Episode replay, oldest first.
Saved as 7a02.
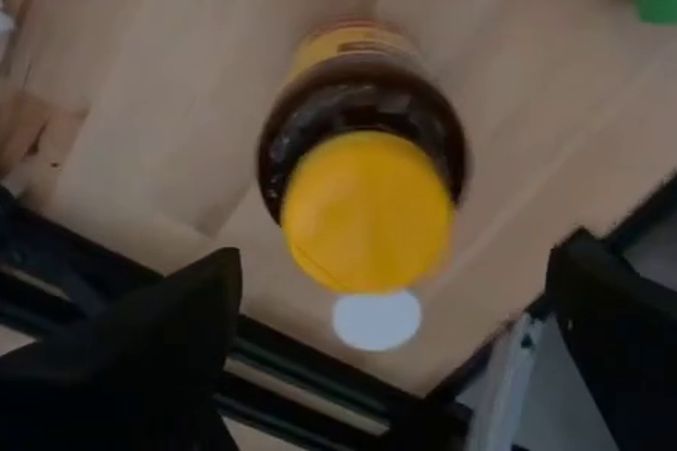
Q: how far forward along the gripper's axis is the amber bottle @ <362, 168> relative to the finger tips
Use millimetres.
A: 22 millimetres
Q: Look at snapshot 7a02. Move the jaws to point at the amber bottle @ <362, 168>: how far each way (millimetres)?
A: left by 9 millimetres, up by 17 millimetres
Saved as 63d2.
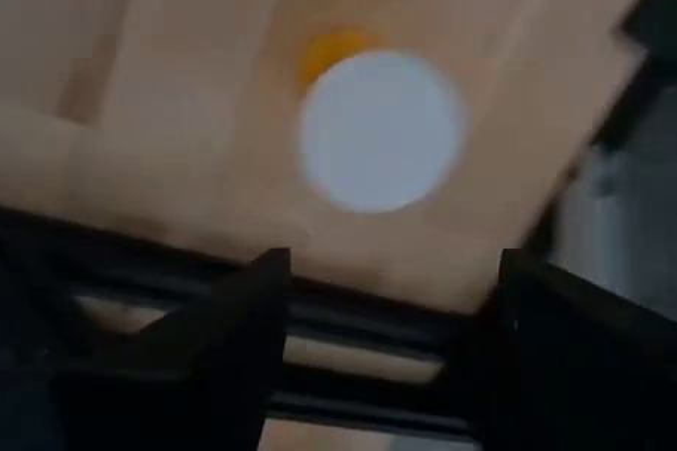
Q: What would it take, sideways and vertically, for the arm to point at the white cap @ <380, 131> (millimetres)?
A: left by 4 millimetres, up by 25 millimetres
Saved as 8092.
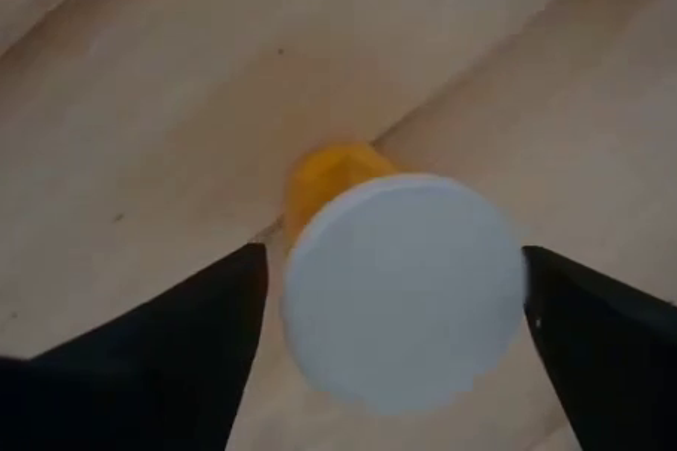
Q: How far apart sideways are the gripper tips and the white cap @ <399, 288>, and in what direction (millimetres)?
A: left by 3 millimetres
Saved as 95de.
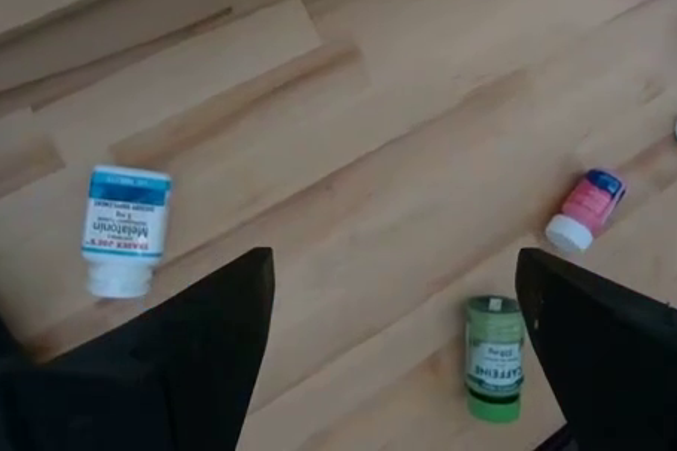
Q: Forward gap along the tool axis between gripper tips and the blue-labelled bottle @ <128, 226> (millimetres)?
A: 184 millimetres
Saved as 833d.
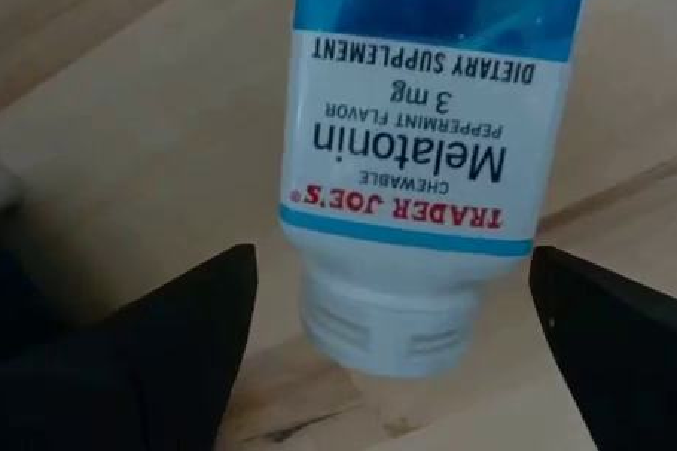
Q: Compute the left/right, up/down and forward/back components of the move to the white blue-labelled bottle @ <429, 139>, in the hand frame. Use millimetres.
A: right by 2 millimetres, up by 36 millimetres, back by 19 millimetres
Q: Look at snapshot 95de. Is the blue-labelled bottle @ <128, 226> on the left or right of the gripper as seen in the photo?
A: left
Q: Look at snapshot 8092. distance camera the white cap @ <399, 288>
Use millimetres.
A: 83 millimetres
